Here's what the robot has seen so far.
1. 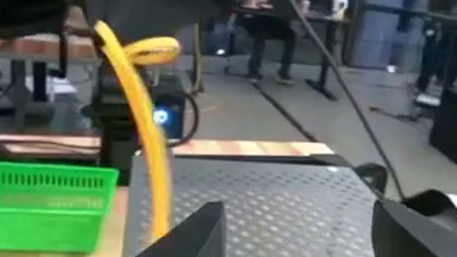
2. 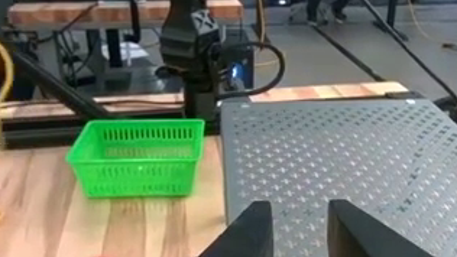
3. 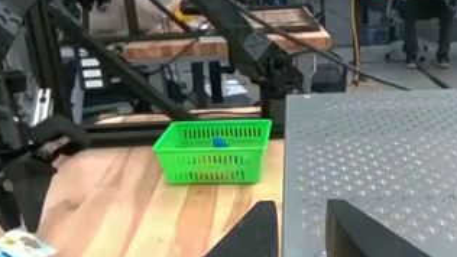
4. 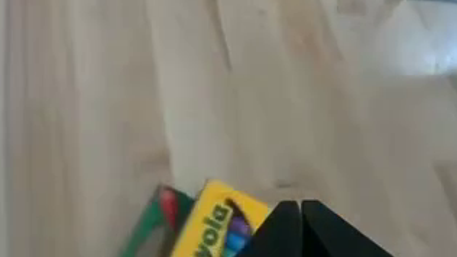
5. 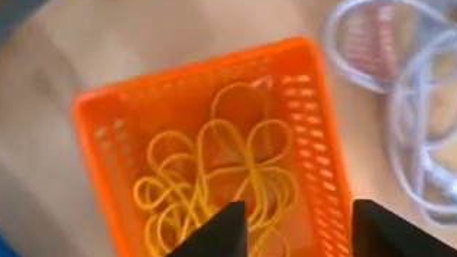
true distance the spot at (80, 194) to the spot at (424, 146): 0.20 meters
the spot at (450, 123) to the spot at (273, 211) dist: 0.12 meters
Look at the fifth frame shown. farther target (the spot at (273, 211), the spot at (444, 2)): The spot at (273, 211)
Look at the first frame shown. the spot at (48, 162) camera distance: 0.69 meters
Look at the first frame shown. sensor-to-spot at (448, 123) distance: 3.50 meters
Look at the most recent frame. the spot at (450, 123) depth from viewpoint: 0.28 meters
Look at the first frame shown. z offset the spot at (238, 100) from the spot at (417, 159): 0.88 meters
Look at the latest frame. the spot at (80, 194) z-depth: 0.27 meters
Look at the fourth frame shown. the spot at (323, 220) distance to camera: 0.09 meters
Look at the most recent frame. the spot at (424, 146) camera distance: 0.26 meters
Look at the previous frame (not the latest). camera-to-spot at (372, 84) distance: 0.32 meters
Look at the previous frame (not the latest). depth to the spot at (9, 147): 0.22 meters
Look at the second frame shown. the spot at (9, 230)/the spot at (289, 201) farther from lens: The spot at (9, 230)
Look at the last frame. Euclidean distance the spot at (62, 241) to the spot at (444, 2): 0.24 meters
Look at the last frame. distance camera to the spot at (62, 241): 0.28 meters
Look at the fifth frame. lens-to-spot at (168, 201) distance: 0.26 meters
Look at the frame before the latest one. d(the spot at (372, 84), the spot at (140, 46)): 0.16 meters
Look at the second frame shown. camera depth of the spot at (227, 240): 0.08 meters
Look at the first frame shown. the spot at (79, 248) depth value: 0.51 meters
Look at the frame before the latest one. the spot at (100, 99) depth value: 0.25 meters
